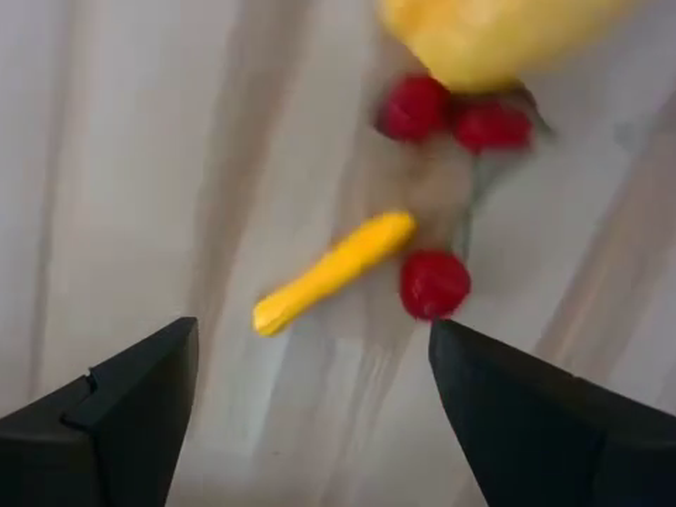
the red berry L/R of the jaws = right
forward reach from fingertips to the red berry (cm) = 3.5
